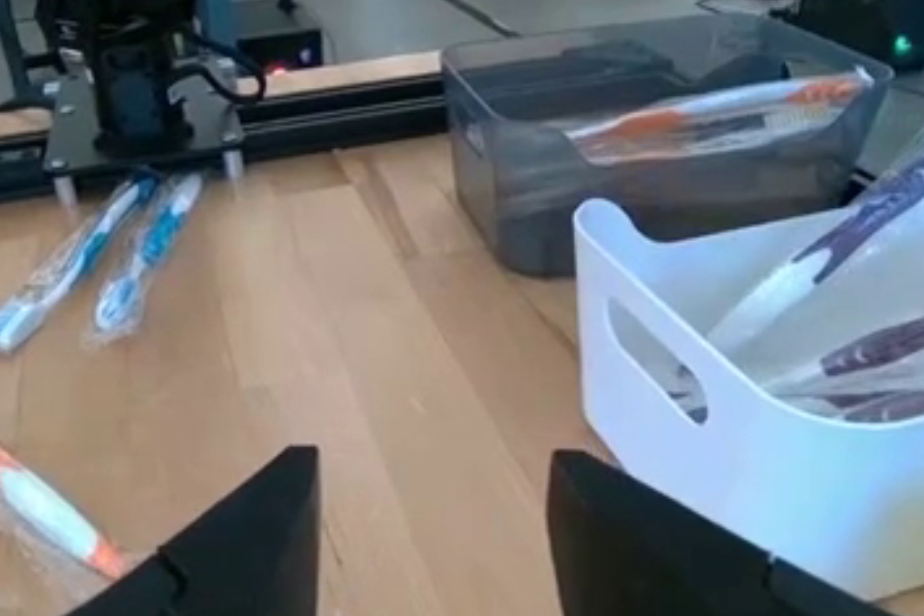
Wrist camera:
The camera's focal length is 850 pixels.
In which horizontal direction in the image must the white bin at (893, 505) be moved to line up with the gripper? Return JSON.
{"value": "left"}

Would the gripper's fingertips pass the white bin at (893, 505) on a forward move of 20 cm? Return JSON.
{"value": true}

